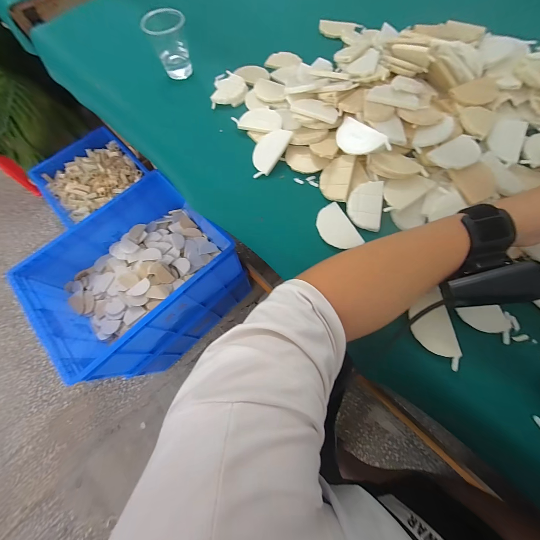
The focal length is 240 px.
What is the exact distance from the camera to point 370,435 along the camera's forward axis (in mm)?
847

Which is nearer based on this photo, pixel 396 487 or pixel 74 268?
pixel 396 487

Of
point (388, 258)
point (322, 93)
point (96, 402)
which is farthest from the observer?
point (96, 402)

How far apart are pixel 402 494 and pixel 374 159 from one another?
1.943 feet

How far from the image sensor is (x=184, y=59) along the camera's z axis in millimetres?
433

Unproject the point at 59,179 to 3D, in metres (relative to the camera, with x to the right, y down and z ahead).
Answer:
(-0.984, -0.421, 1.107)

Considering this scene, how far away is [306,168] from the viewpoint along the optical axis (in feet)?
1.133

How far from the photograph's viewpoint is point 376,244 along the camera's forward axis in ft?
0.778

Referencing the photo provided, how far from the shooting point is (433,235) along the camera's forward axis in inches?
8.88

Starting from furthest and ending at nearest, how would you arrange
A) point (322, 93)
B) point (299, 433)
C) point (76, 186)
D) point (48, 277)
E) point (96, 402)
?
point (76, 186), point (96, 402), point (48, 277), point (322, 93), point (299, 433)

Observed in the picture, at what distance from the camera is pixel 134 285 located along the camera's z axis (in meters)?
0.771

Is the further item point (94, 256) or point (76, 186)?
point (76, 186)

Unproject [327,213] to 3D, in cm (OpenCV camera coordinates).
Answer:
(7.7, -7.5, 31.4)

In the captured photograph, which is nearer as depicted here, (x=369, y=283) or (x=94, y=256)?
(x=369, y=283)

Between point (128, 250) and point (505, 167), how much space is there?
3.127ft

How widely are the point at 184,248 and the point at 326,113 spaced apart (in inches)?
25.08

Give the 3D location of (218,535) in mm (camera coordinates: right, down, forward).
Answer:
(-20, 104, 92)

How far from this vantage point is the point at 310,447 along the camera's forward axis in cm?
14.4

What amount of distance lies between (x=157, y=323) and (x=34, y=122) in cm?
111.7

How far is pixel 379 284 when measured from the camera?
9.27 inches

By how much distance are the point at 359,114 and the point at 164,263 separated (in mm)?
712

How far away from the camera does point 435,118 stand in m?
0.318

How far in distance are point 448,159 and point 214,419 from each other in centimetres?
42.1
